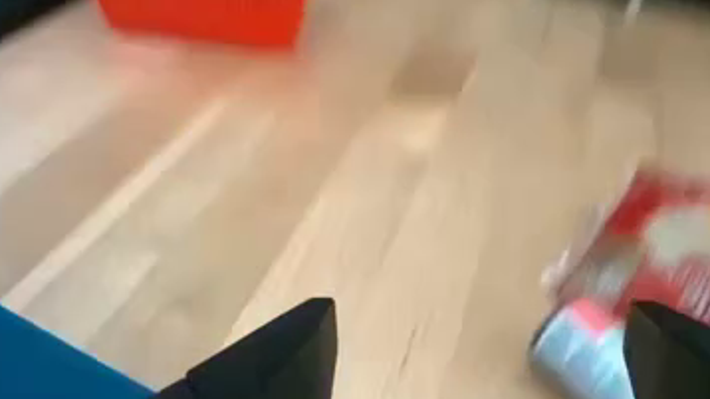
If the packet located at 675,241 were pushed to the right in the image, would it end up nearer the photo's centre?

No

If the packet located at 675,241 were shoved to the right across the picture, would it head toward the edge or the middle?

The edge

